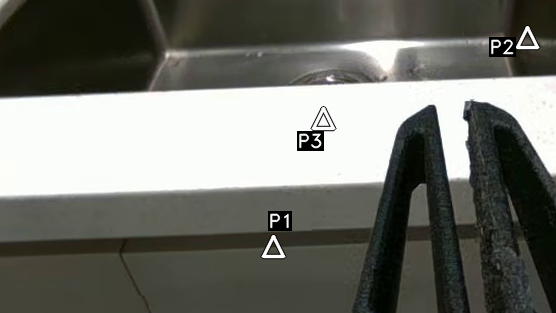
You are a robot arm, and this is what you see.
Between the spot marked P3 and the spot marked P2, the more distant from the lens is the spot marked P2.
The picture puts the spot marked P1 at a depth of 0.431 m.
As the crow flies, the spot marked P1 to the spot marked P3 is 0.088 m.
